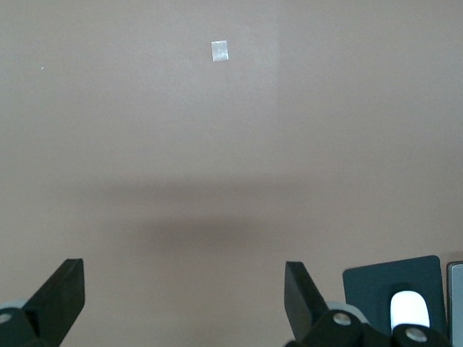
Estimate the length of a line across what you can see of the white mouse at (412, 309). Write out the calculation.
Real size ~ 5.8 cm
Opposite edges: (390, 311), (426, 308)
Size in pixels = sqrt((426 - 390)**2 + (311 - 308)**2) = 36 px
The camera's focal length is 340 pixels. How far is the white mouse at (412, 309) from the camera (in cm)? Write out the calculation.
Distance from the camera = focal length * real size / size in pixels = 340 * 5.8 / 36 = 54.8 cm
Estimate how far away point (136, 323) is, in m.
0.571
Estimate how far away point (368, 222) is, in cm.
55.5
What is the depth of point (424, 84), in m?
0.536
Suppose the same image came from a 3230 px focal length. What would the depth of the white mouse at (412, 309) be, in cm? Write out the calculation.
Distance from the camera = focal length * real size / size in pixels = 3230 * 5.8 / 36 = 520.4 cm
